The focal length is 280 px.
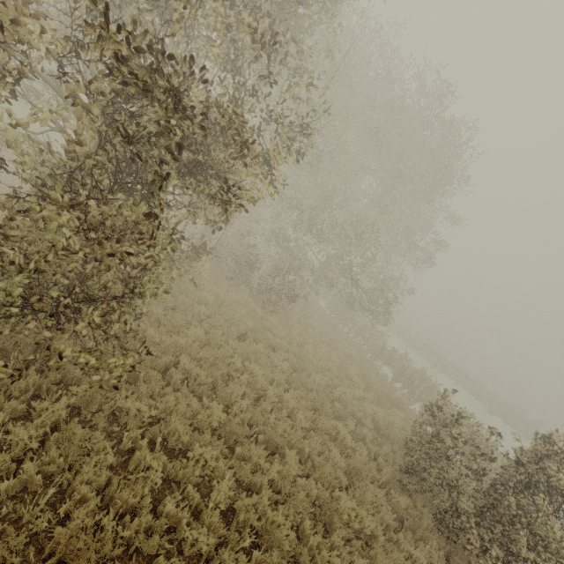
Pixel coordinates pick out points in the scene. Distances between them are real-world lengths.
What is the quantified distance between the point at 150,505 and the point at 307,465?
3785mm

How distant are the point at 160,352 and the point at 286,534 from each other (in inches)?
186

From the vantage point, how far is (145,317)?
8.49 m

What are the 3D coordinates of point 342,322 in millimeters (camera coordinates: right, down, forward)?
(4592, 3050, 21453)

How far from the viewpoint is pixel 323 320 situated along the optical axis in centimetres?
1912

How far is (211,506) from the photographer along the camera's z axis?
4.54m

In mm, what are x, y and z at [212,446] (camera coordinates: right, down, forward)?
(-1397, 3319, 5695)

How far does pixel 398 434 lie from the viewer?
11.0 meters

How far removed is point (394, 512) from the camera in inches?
287

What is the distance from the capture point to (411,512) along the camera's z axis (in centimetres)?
716

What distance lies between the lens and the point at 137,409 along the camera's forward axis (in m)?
5.15

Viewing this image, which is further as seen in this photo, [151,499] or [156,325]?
[156,325]

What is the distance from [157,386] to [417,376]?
51.1ft

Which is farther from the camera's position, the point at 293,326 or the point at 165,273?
the point at 293,326

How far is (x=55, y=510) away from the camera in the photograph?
3.72 m

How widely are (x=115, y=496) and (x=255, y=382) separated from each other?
4649mm

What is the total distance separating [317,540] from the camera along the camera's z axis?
5.16 metres

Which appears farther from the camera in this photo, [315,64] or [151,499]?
[315,64]

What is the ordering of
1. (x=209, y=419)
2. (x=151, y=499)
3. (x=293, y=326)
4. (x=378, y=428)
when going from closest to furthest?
(x=151, y=499) < (x=209, y=419) < (x=378, y=428) < (x=293, y=326)

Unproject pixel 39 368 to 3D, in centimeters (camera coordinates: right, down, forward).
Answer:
(-451, 161, 524)

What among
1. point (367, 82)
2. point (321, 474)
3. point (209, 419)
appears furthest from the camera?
point (367, 82)
